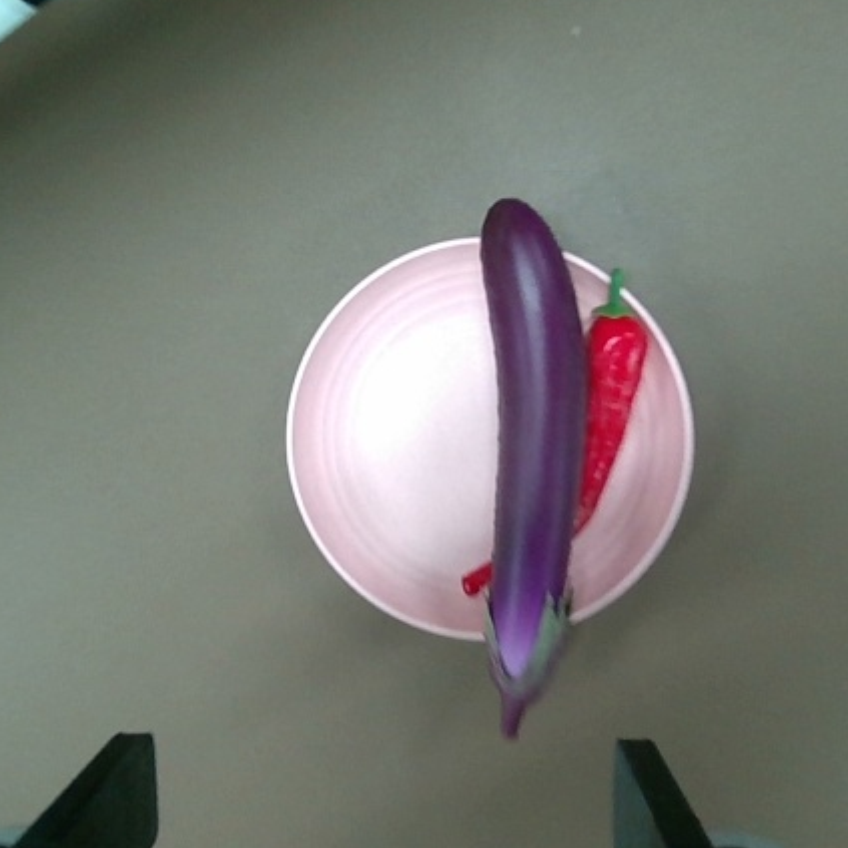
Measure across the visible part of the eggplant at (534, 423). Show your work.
Actual size ≈ 22.2 cm
Endpoints: (531, 209), (539, 694)
Apparent size = √((539 − 531)² + (694 − 209)²) = 485 px
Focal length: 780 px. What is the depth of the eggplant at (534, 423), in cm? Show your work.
Depth = focal length × actual size / apparent size = 780 × 22.2 / 485 = 35.7 cm
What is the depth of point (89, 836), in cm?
12.1
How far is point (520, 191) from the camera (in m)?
0.375
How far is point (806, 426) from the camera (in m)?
0.379
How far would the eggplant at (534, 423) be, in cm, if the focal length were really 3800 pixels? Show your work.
Depth = focal length × actual size / apparent size = 3800 × 22.2 / 485 = 173.9 cm
